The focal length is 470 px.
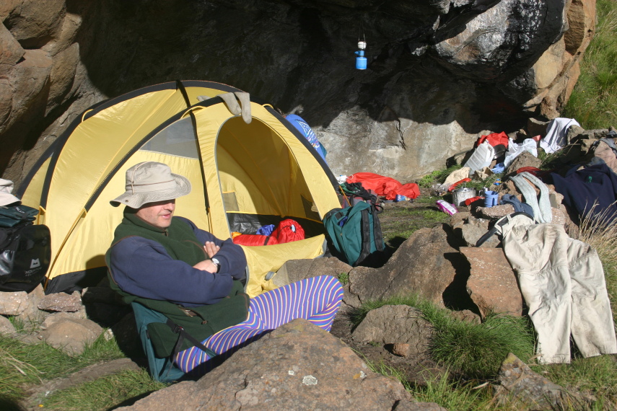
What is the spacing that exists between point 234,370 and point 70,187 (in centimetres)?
323

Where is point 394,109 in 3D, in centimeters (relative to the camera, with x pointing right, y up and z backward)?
(151, 168, -836)

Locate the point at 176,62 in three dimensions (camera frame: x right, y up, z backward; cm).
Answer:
(-182, 197, -654)

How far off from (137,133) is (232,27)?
8.56 ft

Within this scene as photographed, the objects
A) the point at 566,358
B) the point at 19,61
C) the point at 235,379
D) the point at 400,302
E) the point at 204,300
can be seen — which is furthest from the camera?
the point at 19,61

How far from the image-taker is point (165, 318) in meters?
2.46

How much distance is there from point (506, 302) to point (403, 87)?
5.61 meters

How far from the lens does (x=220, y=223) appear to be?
15.1ft

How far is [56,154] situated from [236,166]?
2.08 m

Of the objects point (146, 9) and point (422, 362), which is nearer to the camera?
point (422, 362)

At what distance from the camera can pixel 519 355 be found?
9.41ft

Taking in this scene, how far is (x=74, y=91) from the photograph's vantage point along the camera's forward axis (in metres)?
5.26

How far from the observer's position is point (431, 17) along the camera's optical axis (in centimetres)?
621

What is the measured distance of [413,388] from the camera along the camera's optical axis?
8.65 feet

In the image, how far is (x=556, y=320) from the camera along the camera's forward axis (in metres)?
3.04

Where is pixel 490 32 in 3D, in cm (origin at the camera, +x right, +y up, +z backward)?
(254, 242, -664)

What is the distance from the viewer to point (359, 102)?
27.0 feet

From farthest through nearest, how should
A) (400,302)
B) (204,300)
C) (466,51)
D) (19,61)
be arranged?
(466,51) → (19,61) → (400,302) → (204,300)

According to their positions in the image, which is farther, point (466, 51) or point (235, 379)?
point (466, 51)

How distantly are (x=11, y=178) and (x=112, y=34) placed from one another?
2.04 meters

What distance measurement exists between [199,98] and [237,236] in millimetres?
1610

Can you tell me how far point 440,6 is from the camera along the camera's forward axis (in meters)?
5.89

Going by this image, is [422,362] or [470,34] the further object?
[470,34]
